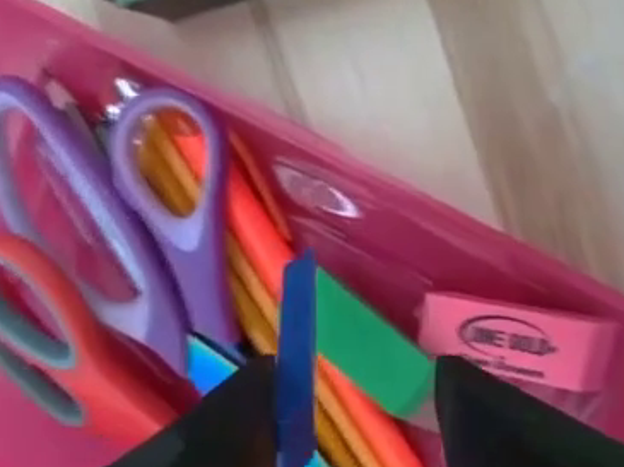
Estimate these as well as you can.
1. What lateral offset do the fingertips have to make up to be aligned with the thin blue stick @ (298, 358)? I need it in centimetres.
left 1.2 centimetres
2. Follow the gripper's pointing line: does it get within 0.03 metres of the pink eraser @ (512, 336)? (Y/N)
N
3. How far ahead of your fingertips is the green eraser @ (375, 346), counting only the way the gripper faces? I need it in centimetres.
4.1 centimetres
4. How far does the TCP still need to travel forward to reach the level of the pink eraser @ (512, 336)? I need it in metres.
0.039 metres
